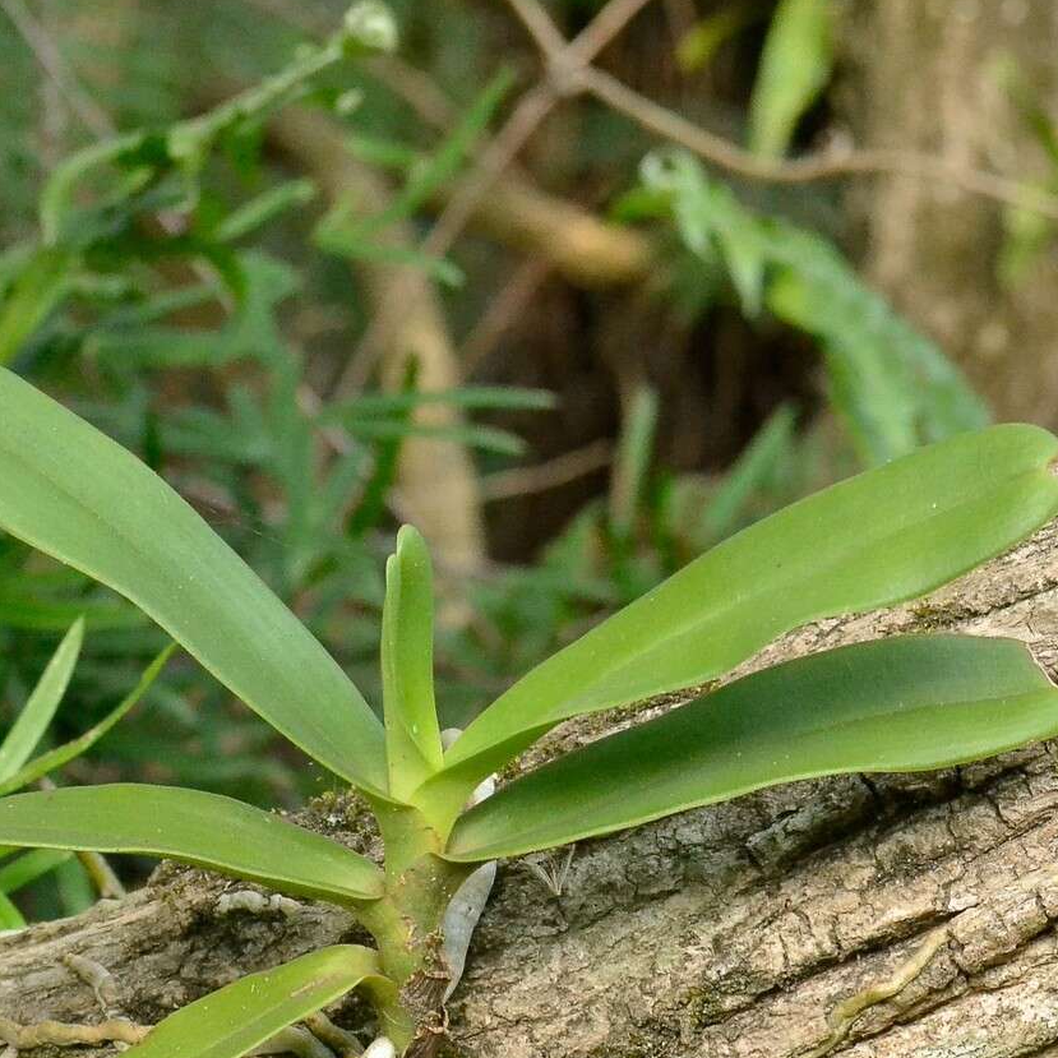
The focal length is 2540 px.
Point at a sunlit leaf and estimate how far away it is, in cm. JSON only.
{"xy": [784, 739], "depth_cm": 41.8}
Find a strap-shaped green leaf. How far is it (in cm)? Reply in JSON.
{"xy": [123, 827], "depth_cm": 41.7}
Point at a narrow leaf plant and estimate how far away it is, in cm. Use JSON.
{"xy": [421, 784], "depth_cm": 43.4}
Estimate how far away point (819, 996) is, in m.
0.43
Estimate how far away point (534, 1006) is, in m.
0.45
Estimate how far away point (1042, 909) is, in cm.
42.6
